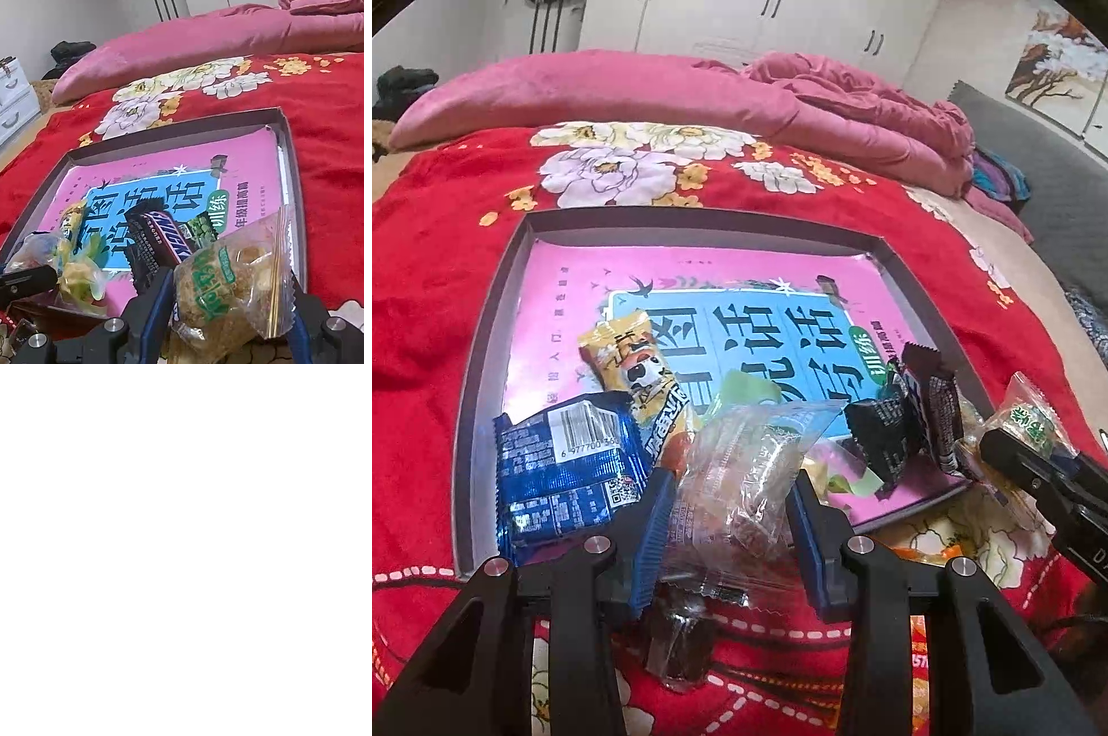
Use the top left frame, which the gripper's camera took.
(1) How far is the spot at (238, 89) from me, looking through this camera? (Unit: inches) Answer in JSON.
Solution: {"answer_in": 14.3}
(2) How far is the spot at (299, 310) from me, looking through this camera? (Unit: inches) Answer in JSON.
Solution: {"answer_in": 2.9}
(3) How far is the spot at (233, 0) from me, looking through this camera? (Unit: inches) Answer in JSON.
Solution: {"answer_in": 82.2}
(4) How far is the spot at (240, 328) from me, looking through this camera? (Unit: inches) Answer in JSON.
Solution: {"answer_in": 3.3}
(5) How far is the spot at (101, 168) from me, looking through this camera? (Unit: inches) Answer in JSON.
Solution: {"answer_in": 13.9}
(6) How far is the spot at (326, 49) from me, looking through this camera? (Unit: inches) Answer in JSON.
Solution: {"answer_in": 20.1}
